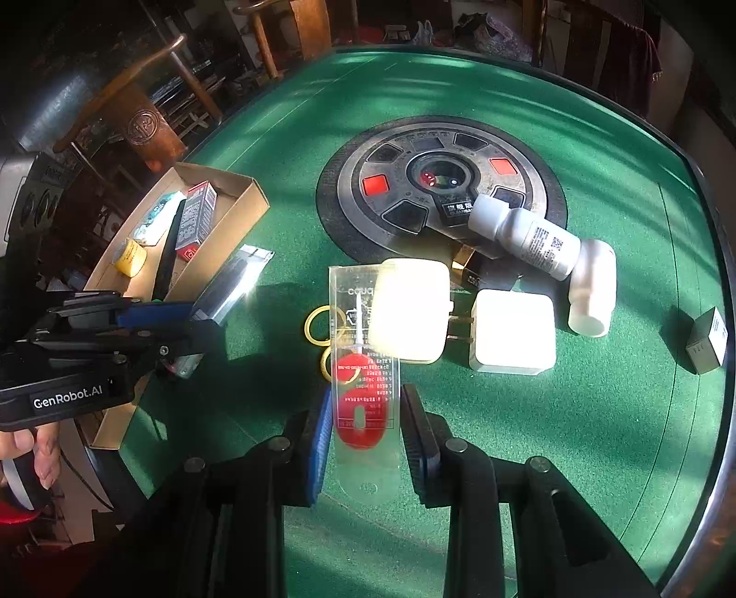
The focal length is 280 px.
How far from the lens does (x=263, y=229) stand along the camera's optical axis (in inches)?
9.44

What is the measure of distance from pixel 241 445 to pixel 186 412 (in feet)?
0.20

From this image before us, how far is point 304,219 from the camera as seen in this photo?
0.23m

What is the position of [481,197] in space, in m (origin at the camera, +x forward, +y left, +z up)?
(0.170, -0.081, 0.083)

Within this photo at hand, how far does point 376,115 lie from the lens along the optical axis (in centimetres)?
28.5

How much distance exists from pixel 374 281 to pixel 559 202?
205mm

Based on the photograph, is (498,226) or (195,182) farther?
(195,182)

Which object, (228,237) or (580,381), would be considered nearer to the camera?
(580,381)

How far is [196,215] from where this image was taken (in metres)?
0.22

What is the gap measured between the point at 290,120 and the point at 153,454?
43.4 centimetres

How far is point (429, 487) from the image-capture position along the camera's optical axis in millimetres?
69

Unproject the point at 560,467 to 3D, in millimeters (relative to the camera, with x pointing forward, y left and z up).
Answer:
(126, -123, -94)

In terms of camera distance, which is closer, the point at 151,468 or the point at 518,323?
the point at 518,323

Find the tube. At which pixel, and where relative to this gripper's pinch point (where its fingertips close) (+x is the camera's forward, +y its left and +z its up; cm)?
[229, 284], offset (2.4, 8.1, 5.5)

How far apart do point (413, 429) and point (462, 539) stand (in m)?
0.05

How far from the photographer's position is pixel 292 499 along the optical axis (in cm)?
6.4

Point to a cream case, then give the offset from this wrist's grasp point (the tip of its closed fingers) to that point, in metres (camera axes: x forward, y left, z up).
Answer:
(409, 307), offset (0.033, -0.025, 0.042)

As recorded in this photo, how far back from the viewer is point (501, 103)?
0.866 ft

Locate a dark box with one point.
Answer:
(707, 340)

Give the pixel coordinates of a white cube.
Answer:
(513, 336)

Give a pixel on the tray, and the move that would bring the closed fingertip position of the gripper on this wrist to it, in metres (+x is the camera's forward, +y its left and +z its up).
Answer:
[238,201], offset (0.078, 0.107, 0.134)

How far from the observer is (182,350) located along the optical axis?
123 millimetres

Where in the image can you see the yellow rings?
[321, 324]
